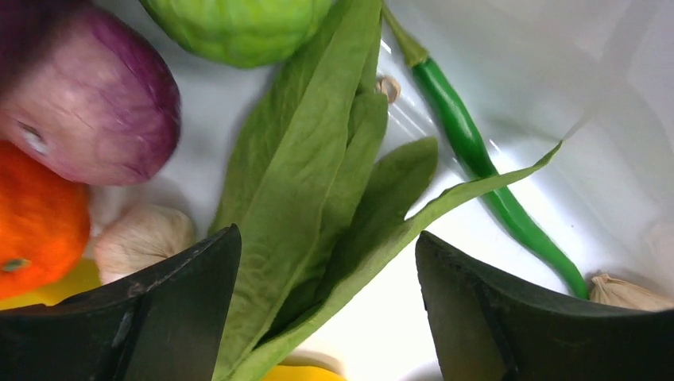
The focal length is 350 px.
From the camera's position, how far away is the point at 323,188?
0.145 metres

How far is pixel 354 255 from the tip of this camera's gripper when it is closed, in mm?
22

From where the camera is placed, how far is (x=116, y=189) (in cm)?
18.6

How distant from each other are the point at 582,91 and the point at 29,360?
232 millimetres

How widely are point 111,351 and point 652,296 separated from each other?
28.4 cm

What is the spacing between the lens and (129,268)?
159 millimetres

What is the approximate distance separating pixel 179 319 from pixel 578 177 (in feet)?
0.697

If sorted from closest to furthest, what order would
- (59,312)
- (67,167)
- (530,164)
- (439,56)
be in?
1. (59,312)
2. (67,167)
3. (439,56)
4. (530,164)

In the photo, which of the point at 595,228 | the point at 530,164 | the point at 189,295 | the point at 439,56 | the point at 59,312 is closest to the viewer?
the point at 59,312

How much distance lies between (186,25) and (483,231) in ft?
0.624

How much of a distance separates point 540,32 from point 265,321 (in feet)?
0.614

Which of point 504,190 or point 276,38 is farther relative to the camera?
point 504,190

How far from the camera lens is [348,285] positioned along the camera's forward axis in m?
0.149

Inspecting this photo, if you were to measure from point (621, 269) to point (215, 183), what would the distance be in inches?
10.34

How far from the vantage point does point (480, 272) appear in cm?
9.4

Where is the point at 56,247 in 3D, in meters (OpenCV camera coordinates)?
(-0.120, 0.023, 0.148)

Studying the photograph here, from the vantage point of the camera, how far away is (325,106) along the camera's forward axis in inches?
5.51

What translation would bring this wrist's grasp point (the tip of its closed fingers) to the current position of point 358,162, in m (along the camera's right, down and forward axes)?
(0.014, -0.033, 0.005)

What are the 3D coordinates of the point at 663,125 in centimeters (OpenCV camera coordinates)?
(18.9, -3.9, 19.3)

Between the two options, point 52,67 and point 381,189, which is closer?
point 52,67

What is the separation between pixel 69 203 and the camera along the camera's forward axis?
15.1 cm

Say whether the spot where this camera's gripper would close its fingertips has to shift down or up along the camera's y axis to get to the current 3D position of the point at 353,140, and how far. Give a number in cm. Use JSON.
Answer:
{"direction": "up", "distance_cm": 4.2}

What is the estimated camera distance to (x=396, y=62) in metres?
0.168

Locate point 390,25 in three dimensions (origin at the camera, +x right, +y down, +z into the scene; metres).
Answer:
(0.027, -0.077, 0.156)

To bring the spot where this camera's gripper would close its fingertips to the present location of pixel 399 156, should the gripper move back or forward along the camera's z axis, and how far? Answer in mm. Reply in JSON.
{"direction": "forward", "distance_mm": 30}

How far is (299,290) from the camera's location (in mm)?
153
